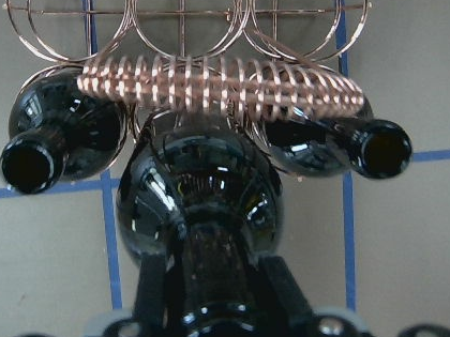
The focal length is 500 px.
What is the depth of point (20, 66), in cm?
46.3
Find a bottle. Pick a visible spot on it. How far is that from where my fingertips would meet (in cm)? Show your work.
Where the fingertips would meet: at (213, 286), depth ≈ 16.0 cm
Bottle: at (68, 135), depth ≈ 25.2 cm
Forward = object depth − fingertip depth = 25.2 − 16.0 = 9.2 cm
Right of the fingertips ≈ -6.8 cm
Down from the fingertips ≈ -4.2 cm
Straight-line distance = √(forward² + right² + down²) = √(9.2² + (-6.8)² + (-4.2)²) = 12.2 cm
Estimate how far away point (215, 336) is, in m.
0.112
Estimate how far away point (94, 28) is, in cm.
46.0
